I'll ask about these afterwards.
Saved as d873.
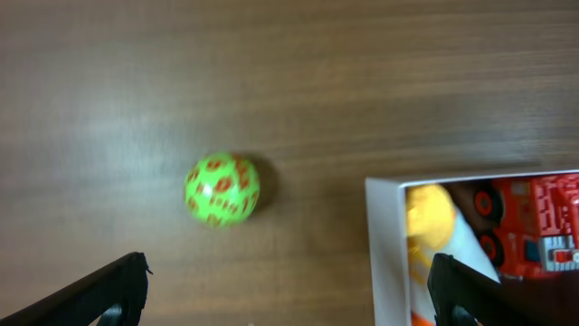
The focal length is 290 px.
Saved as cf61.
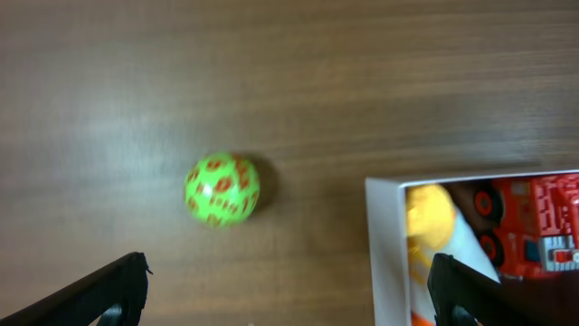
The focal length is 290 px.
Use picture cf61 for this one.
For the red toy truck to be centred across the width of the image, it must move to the left.
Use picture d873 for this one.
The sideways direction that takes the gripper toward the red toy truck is right.
